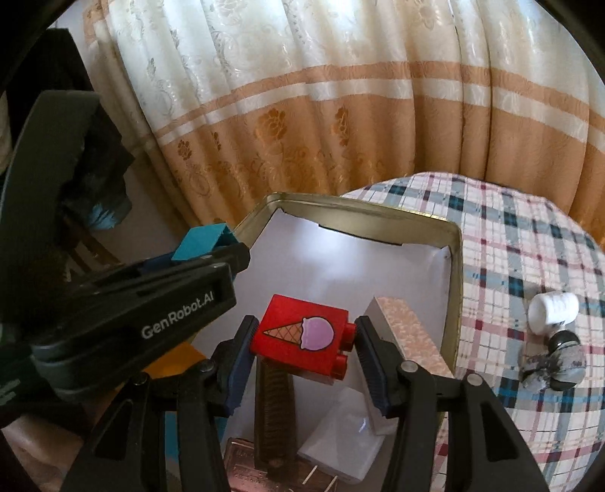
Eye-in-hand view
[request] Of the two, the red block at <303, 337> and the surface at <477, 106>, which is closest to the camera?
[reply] The red block at <303, 337>.
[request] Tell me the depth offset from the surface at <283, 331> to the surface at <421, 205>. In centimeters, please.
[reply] Roughly 15.8cm.
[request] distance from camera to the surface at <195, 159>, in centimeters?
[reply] Roughly 67.8cm.
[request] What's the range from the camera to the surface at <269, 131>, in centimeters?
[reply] Roughly 47.4cm.
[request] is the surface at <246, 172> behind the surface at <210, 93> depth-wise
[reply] Yep.
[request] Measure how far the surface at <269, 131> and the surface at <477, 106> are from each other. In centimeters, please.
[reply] Roughly 43.1cm.
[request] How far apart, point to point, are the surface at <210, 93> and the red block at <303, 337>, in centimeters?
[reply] Roughly 62.4cm.
